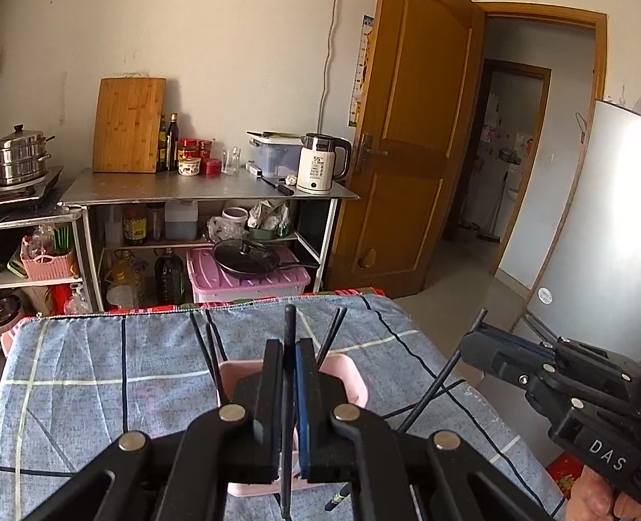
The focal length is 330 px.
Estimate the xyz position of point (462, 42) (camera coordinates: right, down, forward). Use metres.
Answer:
(0.810, -1.181, 1.358)

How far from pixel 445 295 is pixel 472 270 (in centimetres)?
75.4

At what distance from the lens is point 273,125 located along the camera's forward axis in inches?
60.21

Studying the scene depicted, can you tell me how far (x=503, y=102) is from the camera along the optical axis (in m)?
2.920

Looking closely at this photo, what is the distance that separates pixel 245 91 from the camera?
4.530ft

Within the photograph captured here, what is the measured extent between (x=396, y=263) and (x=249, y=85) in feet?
4.273

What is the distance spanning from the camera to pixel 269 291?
1.387 meters

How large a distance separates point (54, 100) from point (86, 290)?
889mm

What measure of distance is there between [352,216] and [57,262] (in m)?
1.325

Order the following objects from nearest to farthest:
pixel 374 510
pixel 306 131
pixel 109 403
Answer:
pixel 374 510, pixel 109 403, pixel 306 131

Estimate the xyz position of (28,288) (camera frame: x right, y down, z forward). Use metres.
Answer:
(-1.321, 0.126, 1.030)

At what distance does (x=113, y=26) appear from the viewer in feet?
3.031

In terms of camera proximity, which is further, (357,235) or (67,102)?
(357,235)

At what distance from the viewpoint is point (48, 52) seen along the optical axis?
0.812 m

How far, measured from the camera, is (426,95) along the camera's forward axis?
1.435 m

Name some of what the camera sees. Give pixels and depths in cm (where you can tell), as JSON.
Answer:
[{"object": "fridge", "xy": [619, 219]}, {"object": "blue checked table", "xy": [81, 403], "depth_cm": 32.7}, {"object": "black chopstick", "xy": [289, 324], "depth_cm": 13.5}, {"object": "pink utensil holder", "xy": [358, 385], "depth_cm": 32.7}, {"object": "wooden door", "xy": [408, 140], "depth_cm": 151.7}, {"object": "steel shelf", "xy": [207, 192], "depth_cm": 114.3}]

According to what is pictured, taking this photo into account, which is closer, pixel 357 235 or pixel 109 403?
pixel 109 403

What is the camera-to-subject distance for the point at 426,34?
125.3 centimetres
